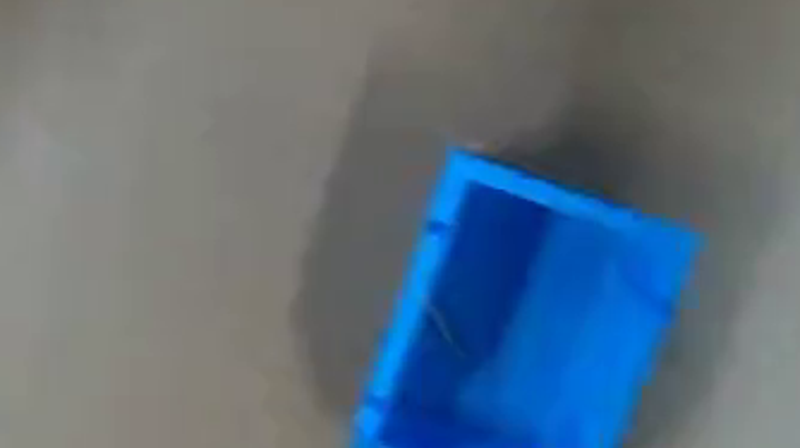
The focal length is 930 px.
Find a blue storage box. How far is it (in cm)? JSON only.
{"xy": [540, 293], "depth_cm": 48.5}
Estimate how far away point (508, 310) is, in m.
0.49
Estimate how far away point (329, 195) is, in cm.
50.1
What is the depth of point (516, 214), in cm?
48.2
